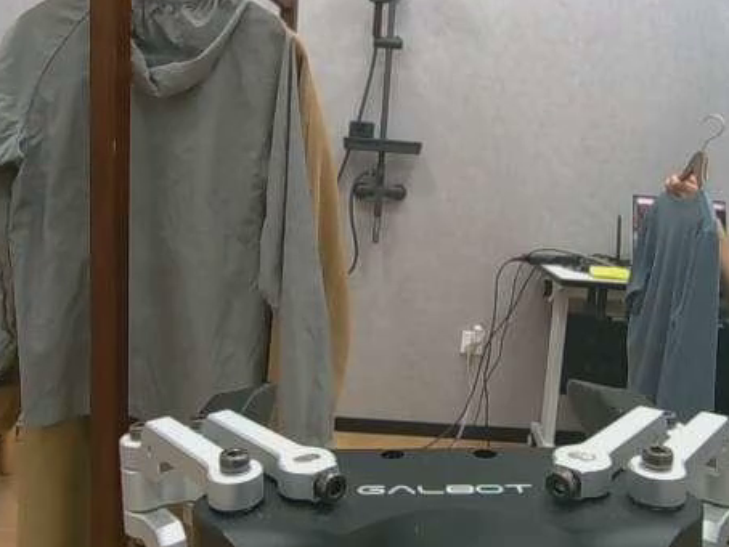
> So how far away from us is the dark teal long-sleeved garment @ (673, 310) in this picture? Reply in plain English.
The camera is separated from the dark teal long-sleeved garment @ (673, 310) by 135.3 cm.
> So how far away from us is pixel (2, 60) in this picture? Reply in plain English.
The camera is separated from pixel (2, 60) by 89.3 cm.
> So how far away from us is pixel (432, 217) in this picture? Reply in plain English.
The camera is separated from pixel (432, 217) by 235.0 cm.
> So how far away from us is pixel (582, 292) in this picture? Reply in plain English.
The camera is separated from pixel (582, 292) by 208.9 cm.
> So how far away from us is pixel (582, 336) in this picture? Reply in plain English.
The camera is separated from pixel (582, 336) by 211.4 cm.
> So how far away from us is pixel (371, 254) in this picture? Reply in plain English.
The camera is separated from pixel (371, 254) by 238.4 cm.
